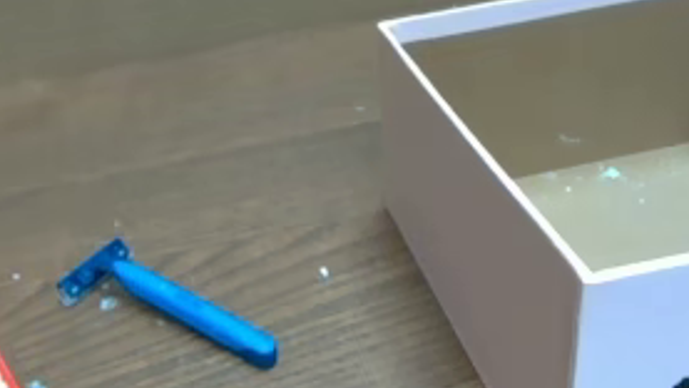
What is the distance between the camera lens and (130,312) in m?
0.370

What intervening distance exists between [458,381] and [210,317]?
0.105 m

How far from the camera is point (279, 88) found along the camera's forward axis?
1.783ft

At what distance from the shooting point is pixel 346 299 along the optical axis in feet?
1.208

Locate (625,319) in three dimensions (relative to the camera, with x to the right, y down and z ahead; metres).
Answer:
(0.075, 0.033, 0.227)

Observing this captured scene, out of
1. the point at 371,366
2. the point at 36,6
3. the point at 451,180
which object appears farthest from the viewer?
the point at 36,6

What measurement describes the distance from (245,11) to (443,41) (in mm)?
270

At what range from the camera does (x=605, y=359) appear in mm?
235

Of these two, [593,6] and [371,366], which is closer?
[371,366]

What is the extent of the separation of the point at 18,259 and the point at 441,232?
8.63 inches

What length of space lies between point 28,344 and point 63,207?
4.23 inches

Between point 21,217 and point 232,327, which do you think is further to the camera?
point 21,217

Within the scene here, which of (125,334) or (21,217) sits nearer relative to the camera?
(125,334)

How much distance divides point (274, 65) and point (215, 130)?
0.092 meters

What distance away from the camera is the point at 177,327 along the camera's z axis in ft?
1.182

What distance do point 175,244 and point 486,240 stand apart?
0.610 ft

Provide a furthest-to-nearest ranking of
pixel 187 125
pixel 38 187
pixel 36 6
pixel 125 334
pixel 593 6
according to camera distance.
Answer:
pixel 36 6, pixel 187 125, pixel 38 187, pixel 593 6, pixel 125 334

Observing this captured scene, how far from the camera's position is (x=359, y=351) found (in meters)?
0.342

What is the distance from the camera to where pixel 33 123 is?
528 mm

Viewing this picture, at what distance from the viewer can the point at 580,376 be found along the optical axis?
0.772 ft

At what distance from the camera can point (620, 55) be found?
0.408 meters

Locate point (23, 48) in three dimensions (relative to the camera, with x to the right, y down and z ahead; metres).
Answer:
(-0.238, -0.107, 0.574)

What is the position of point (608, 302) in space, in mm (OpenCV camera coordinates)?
(69, 28, 222)
